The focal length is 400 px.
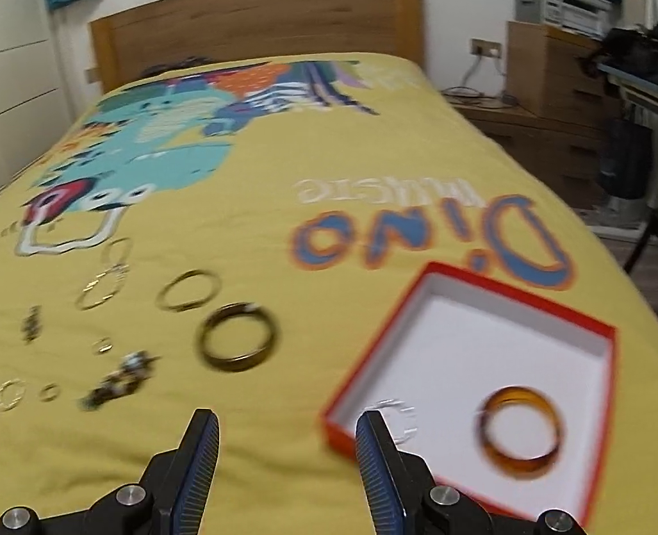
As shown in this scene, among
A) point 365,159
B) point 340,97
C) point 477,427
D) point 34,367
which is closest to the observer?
point 477,427

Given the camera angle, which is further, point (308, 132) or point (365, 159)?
point (308, 132)

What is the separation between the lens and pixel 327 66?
52.96 inches

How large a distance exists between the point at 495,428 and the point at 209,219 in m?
0.45

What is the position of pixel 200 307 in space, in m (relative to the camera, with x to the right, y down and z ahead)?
(-0.134, 0.041, 0.396)

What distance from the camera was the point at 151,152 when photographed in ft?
2.85

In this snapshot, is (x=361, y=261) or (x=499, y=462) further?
(x=361, y=261)

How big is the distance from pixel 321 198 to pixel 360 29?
4.669 ft

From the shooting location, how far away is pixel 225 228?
0.52 metres

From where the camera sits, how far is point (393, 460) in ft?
0.28

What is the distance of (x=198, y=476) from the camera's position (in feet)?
0.26

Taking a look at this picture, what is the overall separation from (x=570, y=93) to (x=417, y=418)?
1.73 m

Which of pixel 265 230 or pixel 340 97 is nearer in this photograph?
pixel 265 230

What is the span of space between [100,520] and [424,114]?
1.15 m

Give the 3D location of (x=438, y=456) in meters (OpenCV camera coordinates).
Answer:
(0.084, 0.136, 0.261)

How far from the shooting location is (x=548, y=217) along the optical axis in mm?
546

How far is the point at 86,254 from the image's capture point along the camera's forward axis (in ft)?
1.65

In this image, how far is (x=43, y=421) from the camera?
0.916 feet

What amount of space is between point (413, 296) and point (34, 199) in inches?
34.31

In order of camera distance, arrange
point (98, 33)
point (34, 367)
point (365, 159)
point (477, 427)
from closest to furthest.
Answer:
point (477, 427), point (34, 367), point (365, 159), point (98, 33)

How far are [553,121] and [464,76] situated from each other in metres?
0.51

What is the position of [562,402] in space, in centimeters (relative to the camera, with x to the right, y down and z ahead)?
(20.5, 10.8, 28.4)

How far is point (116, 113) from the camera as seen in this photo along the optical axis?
129.2 centimetres
